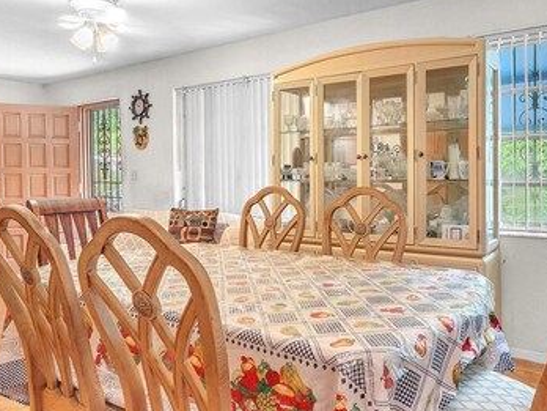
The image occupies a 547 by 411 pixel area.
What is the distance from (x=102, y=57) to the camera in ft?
15.9

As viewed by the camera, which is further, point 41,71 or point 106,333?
point 41,71

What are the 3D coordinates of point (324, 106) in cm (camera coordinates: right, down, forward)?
(36, -70, 344)

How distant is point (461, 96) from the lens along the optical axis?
2.89 m

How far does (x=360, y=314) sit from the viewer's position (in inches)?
54.6

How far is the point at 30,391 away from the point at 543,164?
2926mm

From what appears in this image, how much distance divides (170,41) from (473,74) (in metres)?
2.64

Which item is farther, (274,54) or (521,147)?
(274,54)

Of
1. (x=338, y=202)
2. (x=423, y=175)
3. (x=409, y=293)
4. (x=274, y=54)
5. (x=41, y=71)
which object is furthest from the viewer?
(x=41, y=71)

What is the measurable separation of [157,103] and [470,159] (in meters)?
3.29

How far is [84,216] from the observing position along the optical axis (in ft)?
9.54

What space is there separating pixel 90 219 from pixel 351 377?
2.31 metres

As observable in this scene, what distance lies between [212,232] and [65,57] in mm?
2485

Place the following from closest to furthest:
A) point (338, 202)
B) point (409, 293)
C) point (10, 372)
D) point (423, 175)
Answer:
point (409, 293) < point (10, 372) < point (338, 202) < point (423, 175)

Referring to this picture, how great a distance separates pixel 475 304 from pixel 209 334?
2.97 feet

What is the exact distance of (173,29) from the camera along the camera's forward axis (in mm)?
3928

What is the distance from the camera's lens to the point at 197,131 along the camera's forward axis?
479cm

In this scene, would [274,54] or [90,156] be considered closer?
[274,54]

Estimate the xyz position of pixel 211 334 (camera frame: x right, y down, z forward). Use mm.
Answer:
(-119, 247, 973)

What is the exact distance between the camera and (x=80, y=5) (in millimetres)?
3046

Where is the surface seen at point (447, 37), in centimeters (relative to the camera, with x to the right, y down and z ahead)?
(114, -111, 320)

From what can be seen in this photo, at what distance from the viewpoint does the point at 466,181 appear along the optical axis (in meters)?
2.90

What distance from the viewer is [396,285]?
1.71 m
